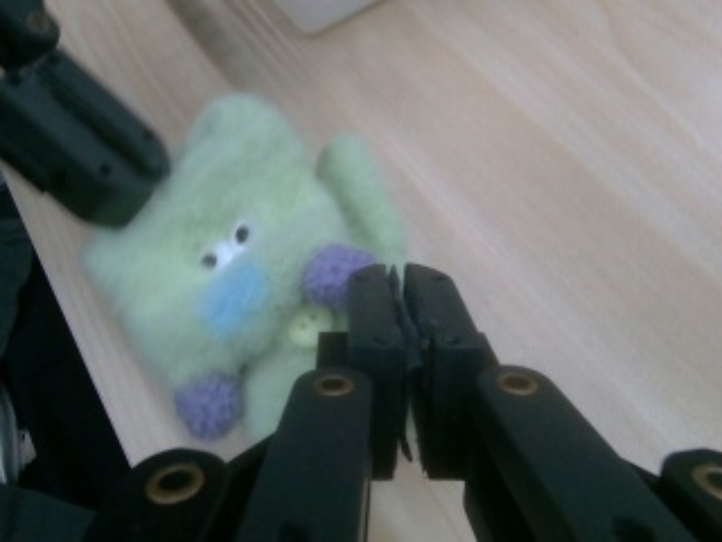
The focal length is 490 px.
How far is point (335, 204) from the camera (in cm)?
13.6
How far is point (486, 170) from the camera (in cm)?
18.6
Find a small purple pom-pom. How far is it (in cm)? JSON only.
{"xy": [208, 400], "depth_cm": 13.9}
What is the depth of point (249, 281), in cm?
13.7
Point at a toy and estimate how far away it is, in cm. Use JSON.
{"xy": [222, 272], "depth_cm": 14.0}
